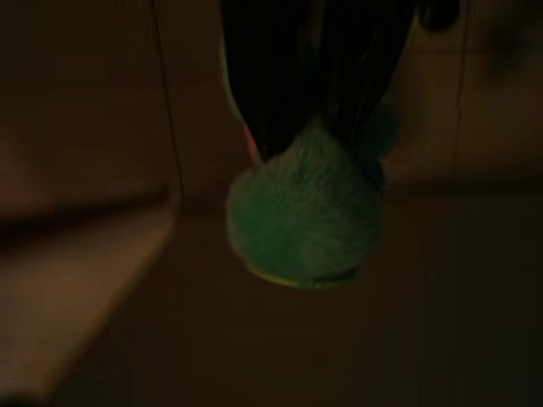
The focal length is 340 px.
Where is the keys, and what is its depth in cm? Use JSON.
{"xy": [302, 213], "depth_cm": 8.7}
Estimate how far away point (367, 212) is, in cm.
8.0
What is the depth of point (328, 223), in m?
0.085
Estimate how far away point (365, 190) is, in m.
0.079
